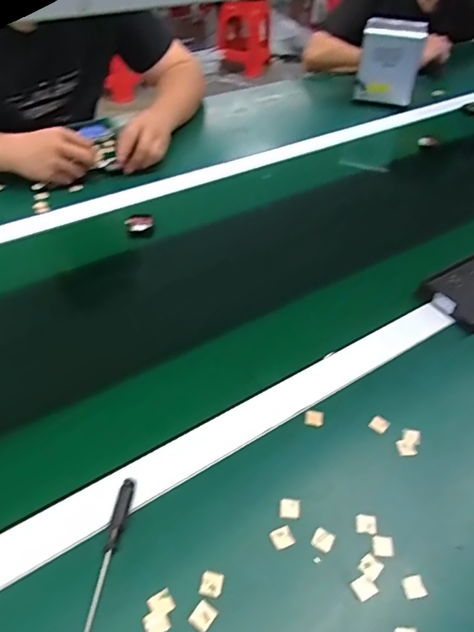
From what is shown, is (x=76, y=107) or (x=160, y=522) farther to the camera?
(x=76, y=107)

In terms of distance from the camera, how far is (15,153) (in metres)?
0.77

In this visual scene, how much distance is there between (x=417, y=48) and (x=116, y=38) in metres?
0.60

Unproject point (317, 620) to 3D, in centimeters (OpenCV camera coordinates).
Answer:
(6.1, 23.3, 37.5)

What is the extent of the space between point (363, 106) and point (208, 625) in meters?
1.14

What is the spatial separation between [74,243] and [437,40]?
1106 millimetres

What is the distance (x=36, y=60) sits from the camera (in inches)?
39.23

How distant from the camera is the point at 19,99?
96.4cm

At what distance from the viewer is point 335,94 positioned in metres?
1.20

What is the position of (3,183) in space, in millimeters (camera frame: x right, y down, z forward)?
(-379, -216, 802)

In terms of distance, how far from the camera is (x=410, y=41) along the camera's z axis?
1.01 m

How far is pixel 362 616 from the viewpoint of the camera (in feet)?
1.24

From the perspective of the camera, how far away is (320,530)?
1.387 feet

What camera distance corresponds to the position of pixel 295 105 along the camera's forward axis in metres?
1.29

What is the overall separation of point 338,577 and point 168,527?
0.477 ft

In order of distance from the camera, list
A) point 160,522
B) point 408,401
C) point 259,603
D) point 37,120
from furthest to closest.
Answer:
point 37,120 → point 408,401 → point 160,522 → point 259,603

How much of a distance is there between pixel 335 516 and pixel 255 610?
104mm

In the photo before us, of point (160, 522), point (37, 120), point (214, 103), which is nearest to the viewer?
point (160, 522)

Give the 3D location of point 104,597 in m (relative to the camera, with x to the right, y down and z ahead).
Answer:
(-0.101, 0.216, 0.377)

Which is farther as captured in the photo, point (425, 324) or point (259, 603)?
point (425, 324)

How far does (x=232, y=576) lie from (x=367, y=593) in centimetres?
10.8

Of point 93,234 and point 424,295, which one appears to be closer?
point 424,295

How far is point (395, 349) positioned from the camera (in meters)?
0.71
